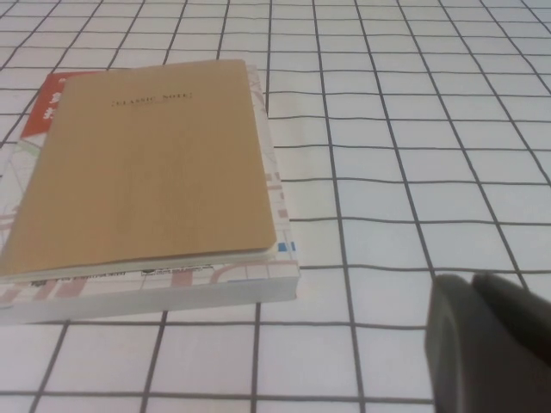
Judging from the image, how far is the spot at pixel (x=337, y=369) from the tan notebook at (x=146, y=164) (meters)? 0.166 m
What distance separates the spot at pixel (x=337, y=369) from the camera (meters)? 0.246 m
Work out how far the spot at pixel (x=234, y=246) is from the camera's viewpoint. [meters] 0.269 m
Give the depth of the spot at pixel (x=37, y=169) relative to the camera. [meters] 0.326 m
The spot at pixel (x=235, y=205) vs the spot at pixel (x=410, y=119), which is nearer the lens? the spot at pixel (x=235, y=205)
